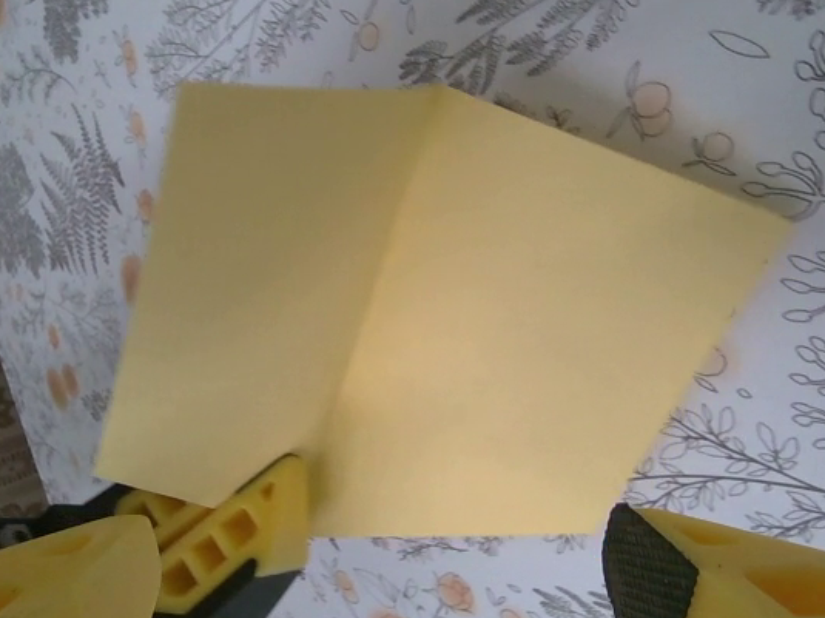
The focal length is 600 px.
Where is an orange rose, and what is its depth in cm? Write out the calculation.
Location: (454, 589)
Opposite edges: (440, 578), (472, 611)
Size in pixels = √((472 - 440)² + (611 - 578)²) = 46 px
Actual size ≈ 1.8 cm
Depth = focal length × actual size / size in pixels = 600 × 1.8 / 46 = 23.5 cm
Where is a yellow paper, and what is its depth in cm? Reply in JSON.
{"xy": [569, 302], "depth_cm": 16.4}
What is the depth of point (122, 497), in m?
0.19
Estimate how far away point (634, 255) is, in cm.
15.4
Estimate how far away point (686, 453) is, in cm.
16.8
